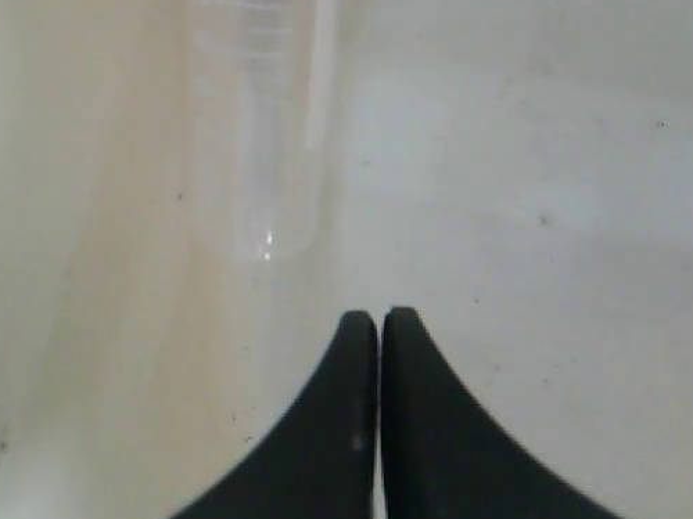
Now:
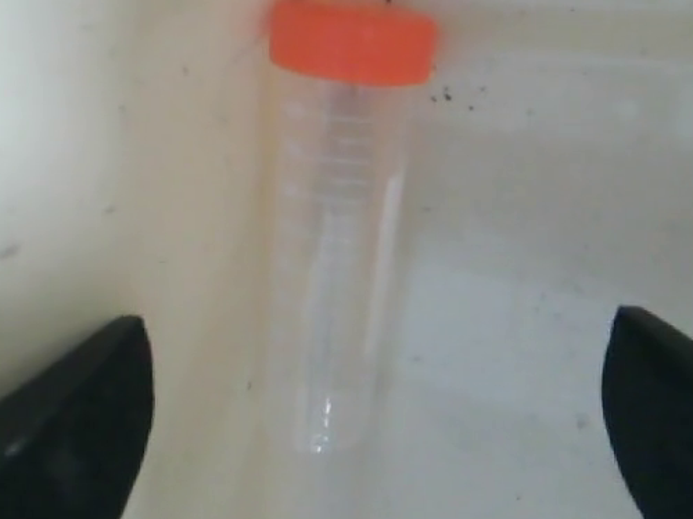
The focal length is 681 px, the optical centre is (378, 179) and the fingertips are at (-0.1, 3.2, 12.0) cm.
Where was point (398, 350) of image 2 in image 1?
[346, 153]
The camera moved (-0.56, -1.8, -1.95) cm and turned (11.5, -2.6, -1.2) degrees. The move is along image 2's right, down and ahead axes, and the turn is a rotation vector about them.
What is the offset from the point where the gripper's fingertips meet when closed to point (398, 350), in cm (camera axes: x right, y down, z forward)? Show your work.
Same point in image 1: (346, 153)
Lens distortion: small
With the camera's turn undone = (346, 153) rotated by (-11.5, 2.6, 1.2) degrees = (376, 290)
Parallax in y = 290 - 350 = -60 px
Pixels from centre = 290 - 179 = 111 px
Depth = (focal length × move down - pixels from centre × move ahead) / parallax = (681 × (-1.8) - 111 × (-1.95)) / (-60) = (-1225.8 - (-216.45)) / (-60) = -1009.35 / (-60) = 16.8 cm
Right of the camera = (x - centre x) × depth / focal length = (398 - 378) × 16.8 / 681 = 0.5 cm
Down from the camera = (y - centre y) × depth / focal length = (350 - 179) × 16.8 / 681 = 4.2 cm
Offset = (right, down, depth) - fingertips = (0.5, 4.2, 16.8) - (-0.1, 3.2, 12.0) = (0.6, 1.0, 4.8) cm
Between the fingers? no
